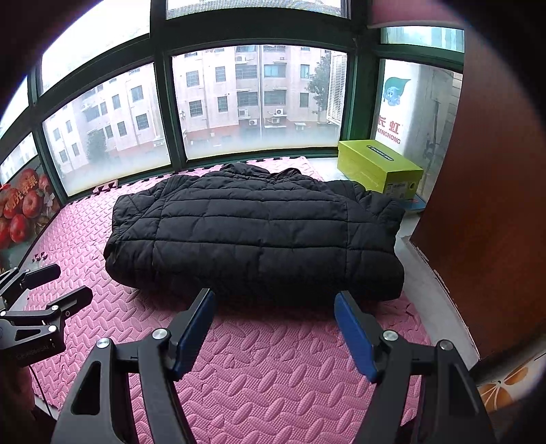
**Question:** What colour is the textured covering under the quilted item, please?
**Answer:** The textured covering is pink.

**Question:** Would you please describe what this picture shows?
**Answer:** A black quilted garment lies on a patterned pink surface beside large windows, with a box behind it, a building outside and black gripper parts in the foreground.

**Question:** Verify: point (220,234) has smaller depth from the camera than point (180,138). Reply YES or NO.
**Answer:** YES

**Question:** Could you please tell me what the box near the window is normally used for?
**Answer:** Holding or storing things

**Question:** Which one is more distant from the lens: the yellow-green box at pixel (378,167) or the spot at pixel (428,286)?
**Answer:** the yellow-green box

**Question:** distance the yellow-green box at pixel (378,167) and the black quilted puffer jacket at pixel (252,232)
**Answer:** 27.8 cm

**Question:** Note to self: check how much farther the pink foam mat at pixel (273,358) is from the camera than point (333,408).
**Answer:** 5.0 cm

